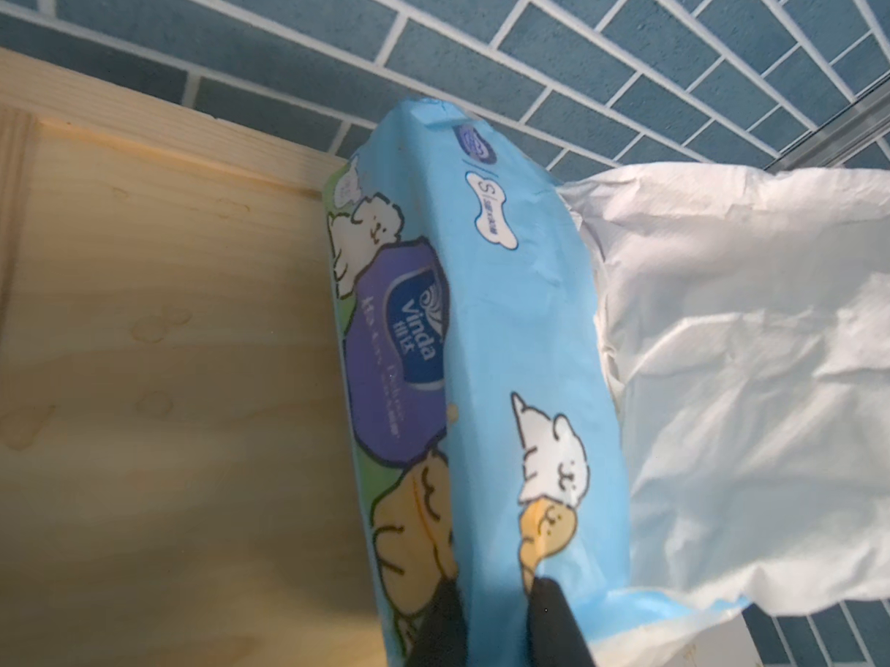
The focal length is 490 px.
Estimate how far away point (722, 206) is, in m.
0.164
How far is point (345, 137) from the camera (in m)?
0.340
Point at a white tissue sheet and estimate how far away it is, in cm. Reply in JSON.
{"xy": [787, 319], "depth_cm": 13.7}
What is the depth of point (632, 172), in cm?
16.9
